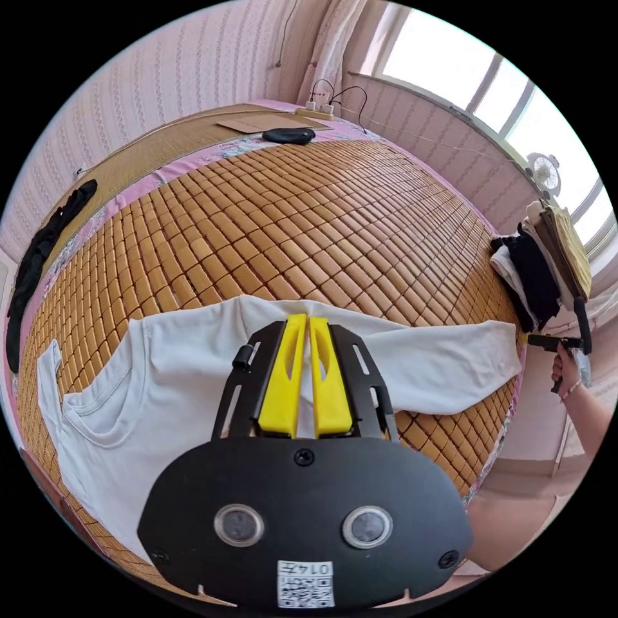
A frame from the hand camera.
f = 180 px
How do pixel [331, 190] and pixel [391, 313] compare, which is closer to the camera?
pixel [391, 313]
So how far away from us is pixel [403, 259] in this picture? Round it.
29 centimeters
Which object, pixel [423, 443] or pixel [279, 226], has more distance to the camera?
pixel [279, 226]
